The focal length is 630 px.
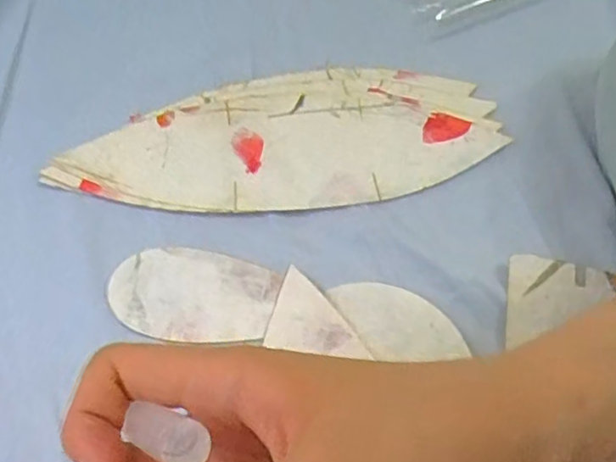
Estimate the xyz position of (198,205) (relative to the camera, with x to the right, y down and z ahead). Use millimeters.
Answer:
(-64, -15, 367)

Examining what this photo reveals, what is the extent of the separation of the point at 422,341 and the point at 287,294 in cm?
7.7

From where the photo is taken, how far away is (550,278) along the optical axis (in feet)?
1.164

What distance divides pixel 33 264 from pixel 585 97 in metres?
0.372

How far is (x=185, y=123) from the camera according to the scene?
390mm

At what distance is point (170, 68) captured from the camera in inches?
17.07

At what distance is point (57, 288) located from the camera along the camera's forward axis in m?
0.338

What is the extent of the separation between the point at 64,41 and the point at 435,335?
309mm

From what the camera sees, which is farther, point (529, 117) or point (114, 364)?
point (529, 117)

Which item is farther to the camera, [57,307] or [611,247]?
[611,247]

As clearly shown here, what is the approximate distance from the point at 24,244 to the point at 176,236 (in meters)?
0.084

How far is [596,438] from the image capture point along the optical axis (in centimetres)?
16.7

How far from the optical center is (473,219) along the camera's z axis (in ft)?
1.258

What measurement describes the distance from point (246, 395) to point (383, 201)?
0.736 feet

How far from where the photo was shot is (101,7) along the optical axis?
17.12 inches

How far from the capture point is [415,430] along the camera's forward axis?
0.496 feet

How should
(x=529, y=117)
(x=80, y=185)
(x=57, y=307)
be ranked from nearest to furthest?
(x=57, y=307) → (x=80, y=185) → (x=529, y=117)

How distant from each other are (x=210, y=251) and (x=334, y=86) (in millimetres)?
147

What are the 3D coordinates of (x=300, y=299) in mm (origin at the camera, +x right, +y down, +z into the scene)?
(-4, 38, 344)

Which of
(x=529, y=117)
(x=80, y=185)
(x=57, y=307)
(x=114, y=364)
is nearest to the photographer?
(x=114, y=364)

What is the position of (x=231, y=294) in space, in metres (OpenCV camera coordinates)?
(-0.042, 0.035, 0.344)

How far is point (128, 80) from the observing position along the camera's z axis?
42.3 cm
